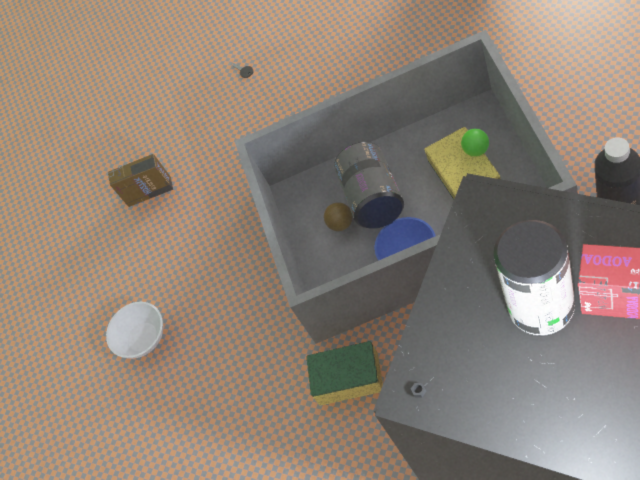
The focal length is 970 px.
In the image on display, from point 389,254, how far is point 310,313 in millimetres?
168

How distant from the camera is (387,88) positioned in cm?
141.7

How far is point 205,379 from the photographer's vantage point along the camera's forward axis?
4.537 feet

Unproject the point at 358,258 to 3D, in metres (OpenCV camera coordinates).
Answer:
(0.056, 0.027, 1.407)

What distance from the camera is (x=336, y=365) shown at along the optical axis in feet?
4.235

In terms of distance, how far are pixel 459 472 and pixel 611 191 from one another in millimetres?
455

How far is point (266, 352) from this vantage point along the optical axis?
1377 millimetres

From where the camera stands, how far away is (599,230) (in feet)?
3.279

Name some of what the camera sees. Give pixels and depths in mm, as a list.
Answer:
- ball (475, 142): 1365 mm
- sponge (344, 373): 1282 mm
- can (368, 185): 1341 mm
- box (140, 180): 1532 mm

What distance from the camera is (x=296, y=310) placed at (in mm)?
1272

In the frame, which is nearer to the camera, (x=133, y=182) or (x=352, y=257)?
(x=352, y=257)

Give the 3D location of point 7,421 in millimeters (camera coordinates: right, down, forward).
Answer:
(-466, 271, 1442)

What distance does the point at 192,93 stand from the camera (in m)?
1.665

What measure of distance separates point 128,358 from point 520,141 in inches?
26.12

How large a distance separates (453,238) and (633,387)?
24.5 centimetres

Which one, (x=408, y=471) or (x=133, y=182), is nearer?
(x=408, y=471)

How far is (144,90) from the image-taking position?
5.580 feet
